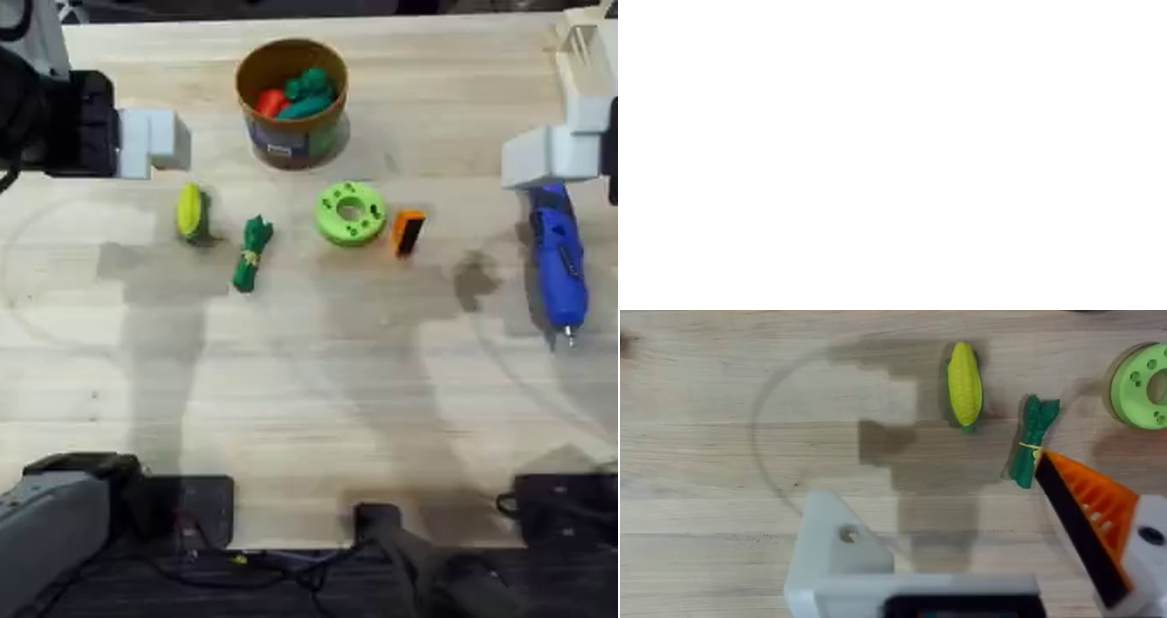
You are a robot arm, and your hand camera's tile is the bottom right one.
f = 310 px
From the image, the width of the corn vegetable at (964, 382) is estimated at 4 cm.
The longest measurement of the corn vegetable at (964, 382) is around 10 cm.
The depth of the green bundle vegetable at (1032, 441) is 35 cm.
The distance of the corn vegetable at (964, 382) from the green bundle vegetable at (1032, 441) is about 11 cm.
